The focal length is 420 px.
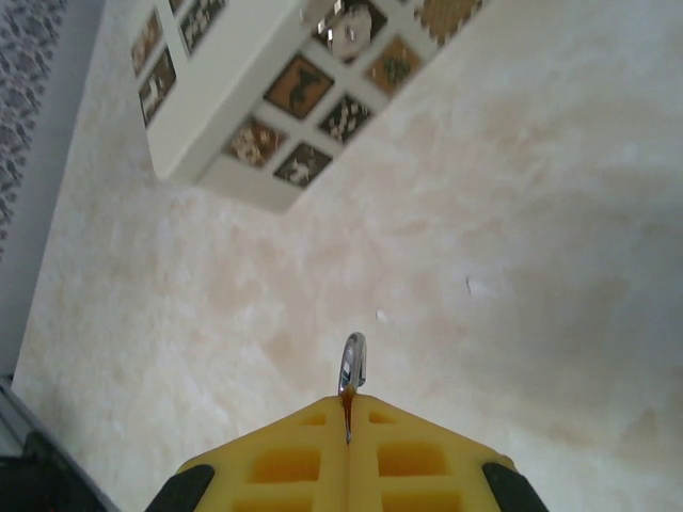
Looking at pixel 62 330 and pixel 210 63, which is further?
pixel 62 330

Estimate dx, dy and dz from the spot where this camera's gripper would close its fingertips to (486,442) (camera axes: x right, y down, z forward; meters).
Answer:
(0.059, 0.039, 0.078)

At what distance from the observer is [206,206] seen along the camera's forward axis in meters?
0.34

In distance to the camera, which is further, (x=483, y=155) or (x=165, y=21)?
(x=165, y=21)

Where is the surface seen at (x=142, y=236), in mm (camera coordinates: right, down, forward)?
(-197, -24, 413)

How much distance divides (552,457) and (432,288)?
8.3 centimetres

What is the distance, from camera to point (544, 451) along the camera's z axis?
157 millimetres

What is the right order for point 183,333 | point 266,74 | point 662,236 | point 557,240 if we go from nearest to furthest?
point 662,236 < point 557,240 < point 266,74 < point 183,333

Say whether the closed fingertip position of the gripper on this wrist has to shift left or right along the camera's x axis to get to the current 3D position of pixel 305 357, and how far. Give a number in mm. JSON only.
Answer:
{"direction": "left", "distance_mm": 22}

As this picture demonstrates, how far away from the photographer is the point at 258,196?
0.850 ft

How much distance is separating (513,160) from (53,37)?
794 mm

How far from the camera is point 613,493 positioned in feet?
0.47

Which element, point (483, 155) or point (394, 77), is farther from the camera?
point (394, 77)

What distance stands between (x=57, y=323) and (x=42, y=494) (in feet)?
0.67

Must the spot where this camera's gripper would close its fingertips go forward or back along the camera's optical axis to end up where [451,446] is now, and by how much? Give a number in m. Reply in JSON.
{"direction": "back", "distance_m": 0.024}

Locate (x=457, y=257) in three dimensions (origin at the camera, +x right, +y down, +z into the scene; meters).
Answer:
(0.054, -0.001, 0.195)

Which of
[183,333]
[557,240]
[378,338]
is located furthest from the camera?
[183,333]

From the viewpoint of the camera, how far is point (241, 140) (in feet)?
0.72

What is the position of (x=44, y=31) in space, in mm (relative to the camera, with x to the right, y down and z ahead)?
(-475, -366, 664)

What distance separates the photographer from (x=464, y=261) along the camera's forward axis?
7.58 inches

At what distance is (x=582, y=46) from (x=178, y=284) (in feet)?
1.04

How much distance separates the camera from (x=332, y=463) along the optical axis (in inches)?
2.54

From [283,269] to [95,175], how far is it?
15.82 inches

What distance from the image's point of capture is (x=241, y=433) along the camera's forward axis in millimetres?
267

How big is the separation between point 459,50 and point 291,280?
15.9 centimetres

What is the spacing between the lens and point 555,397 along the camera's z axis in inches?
6.24

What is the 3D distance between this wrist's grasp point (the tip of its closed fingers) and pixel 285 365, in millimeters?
166
